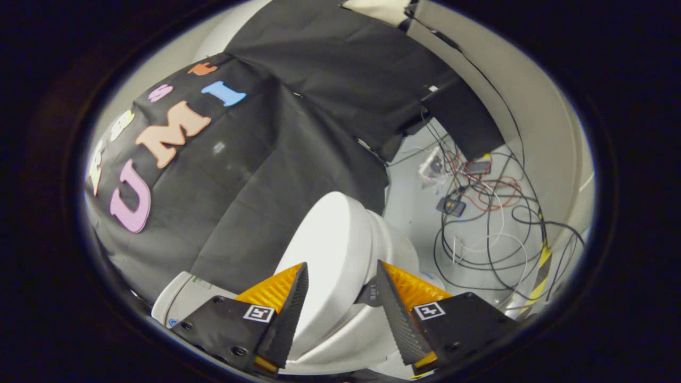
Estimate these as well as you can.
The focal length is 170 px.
* **est. distance the spot at (465, 215) to the spot at (471, 255) (centimeters):** 13
* **the spot at (385, 204) camera range (centimeters):** 84
* **estimated depth of the spot at (465, 215) (centimeters):** 39
* **the spot at (471, 255) depth (centimeters):** 31
* **camera-to-spot at (379, 209) distance (centimeters):** 89
* **line length the spot at (389, 167) to the spot at (426, 115) (centimeters):** 43
* **depth diff the spot at (392, 134) - the spot at (426, 115) (centimeters):** 15
